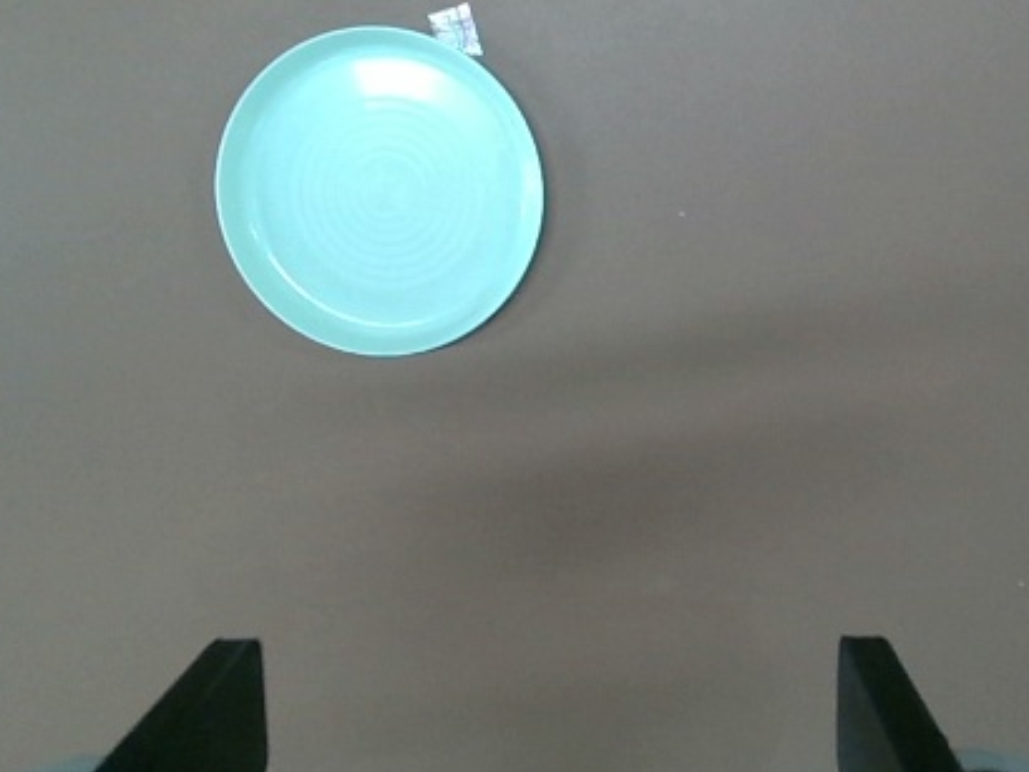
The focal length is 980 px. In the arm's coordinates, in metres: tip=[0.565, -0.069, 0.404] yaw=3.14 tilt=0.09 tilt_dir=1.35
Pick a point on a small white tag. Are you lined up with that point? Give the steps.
Small white tag: at (464, 23)
Going straight down, the gripper lands at: (610, 275)
Offset right in the picture ≈ -0.079 m
Offset up in the picture ≈ 0.145 m
Picture right, in the arm's axes = (cos(yaw), sin(yaw)) = (cos(3.14), sin(3.14)) = (-1.000, 0.002)
Picture up, in the arm's axes = (-sin(yaw), cos(yaw)) = (-0.002, -1.000)
Move = offset right · picture right + offset up · picture up = -0.079 · (-1.000, 0.002) + 0.145 · (-0.002, -1.000) = (0.079, -0.145) m
New position = tip + move = (0.565, -0.069) + (0.079, -0.145) = (0.644, -0.214) m
Distance to move = √(0.079² + (-0.145)²) = 0.165 m
Lined up (within 0.02 m)? 0.165 ≥ 0.02, so no
